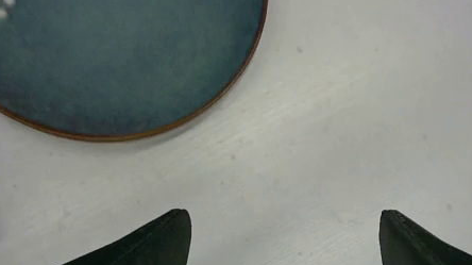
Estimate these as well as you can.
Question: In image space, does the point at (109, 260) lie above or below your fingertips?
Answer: Below.

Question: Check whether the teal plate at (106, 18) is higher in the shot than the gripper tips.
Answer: Yes.

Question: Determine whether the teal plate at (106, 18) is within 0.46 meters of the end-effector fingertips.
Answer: Yes.

